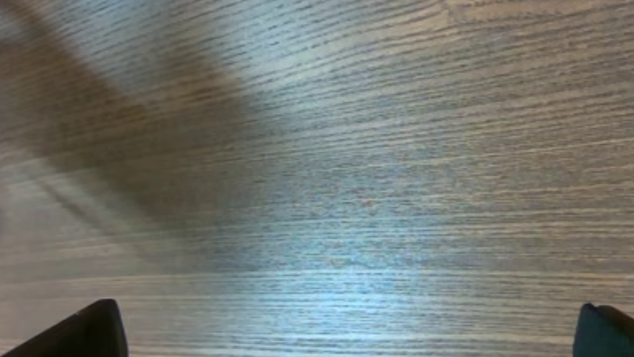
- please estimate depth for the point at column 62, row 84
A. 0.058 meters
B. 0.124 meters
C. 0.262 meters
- C
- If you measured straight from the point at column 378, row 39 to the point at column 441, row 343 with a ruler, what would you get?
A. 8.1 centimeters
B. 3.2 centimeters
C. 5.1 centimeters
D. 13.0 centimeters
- D
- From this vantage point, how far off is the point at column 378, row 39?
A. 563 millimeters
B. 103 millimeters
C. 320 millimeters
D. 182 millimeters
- D
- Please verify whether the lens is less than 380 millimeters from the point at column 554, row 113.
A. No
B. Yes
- B
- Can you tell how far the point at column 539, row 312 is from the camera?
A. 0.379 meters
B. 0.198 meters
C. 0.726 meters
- B
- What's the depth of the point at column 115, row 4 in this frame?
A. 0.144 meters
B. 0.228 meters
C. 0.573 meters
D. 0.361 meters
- B
